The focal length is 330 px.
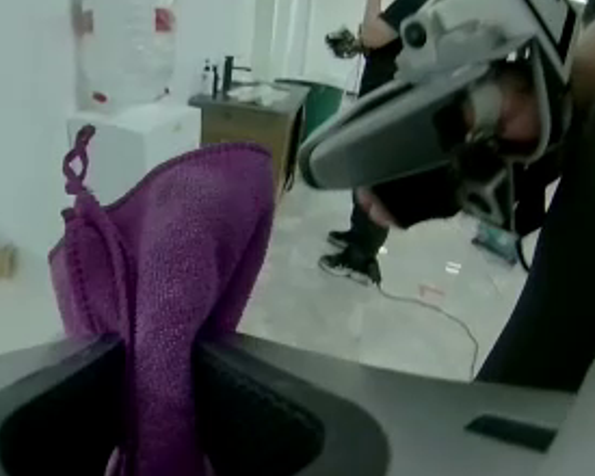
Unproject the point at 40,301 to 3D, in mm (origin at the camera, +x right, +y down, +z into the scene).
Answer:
(-291, 92, 307)

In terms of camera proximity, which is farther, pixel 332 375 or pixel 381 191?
pixel 381 191

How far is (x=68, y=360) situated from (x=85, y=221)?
0.05 m

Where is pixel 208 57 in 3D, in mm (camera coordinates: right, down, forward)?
(-401, -934, 1493)

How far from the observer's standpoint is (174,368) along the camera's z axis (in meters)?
0.10

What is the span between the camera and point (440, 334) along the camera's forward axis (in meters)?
1.63

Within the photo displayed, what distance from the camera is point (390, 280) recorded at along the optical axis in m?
1.88

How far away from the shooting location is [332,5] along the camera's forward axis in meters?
4.26

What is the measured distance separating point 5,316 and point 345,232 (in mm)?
1869

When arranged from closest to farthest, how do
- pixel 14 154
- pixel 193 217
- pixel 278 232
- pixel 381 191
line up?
pixel 193 217, pixel 381 191, pixel 14 154, pixel 278 232

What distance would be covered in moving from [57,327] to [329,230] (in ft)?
6.34

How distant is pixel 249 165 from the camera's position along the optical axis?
0.13 meters

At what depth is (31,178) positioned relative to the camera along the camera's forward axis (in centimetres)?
63.3

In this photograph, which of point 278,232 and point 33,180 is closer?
point 33,180

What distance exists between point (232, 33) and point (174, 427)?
6.847 ft

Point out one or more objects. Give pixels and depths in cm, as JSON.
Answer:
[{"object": "cloth", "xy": [184, 241], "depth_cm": 10.9}]

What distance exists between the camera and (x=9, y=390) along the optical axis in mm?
54

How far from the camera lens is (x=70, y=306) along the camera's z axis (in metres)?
0.10
